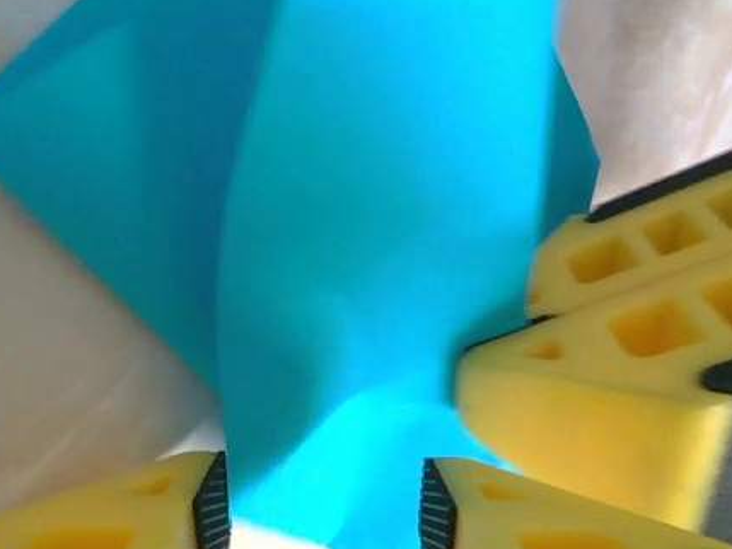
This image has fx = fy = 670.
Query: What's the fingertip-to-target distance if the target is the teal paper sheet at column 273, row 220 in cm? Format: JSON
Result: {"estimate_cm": 3.8}
